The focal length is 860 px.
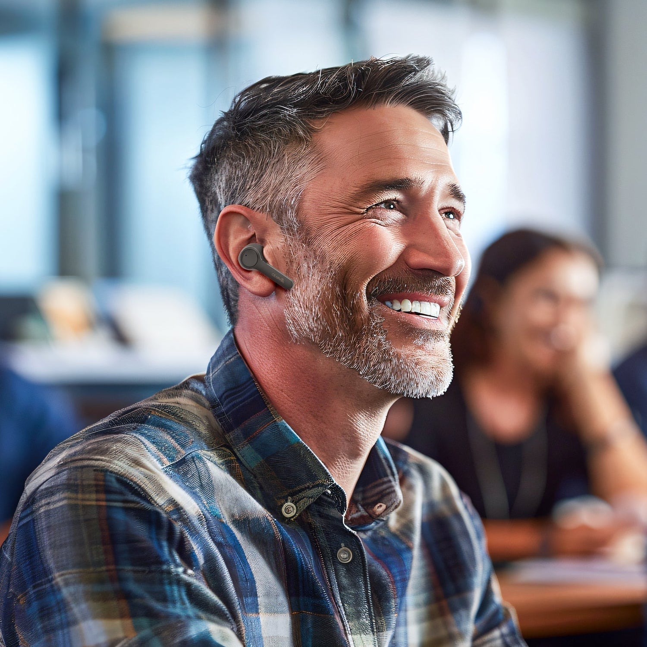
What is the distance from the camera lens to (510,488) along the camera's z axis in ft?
7.70

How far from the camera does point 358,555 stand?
0.75 meters

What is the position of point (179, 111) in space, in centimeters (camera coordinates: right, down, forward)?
(-87, -128, 518)

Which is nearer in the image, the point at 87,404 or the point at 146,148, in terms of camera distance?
the point at 87,404

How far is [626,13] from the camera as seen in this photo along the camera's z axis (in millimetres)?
5234

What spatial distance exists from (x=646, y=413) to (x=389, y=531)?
220 cm

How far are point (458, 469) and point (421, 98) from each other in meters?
1.67

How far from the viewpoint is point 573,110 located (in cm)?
538

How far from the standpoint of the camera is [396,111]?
2.49ft

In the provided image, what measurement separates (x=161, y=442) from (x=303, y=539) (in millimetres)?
148

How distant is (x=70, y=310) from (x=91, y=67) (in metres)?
1.80

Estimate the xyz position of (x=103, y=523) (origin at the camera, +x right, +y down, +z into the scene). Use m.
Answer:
(-0.16, 0.14, 0.61)

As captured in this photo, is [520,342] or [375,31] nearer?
[520,342]

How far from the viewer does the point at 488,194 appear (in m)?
5.23

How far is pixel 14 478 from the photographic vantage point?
1.83 m

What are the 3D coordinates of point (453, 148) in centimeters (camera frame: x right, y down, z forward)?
(13, -18, 87)

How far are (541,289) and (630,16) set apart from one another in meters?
3.71

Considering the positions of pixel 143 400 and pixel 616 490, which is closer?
pixel 143 400

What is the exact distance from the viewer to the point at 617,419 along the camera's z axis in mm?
2594

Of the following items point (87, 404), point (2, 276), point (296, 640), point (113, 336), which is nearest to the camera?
point (296, 640)

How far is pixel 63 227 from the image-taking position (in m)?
4.90

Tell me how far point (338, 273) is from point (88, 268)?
4.45 metres

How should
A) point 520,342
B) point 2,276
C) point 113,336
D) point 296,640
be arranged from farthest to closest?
point 2,276
point 113,336
point 520,342
point 296,640
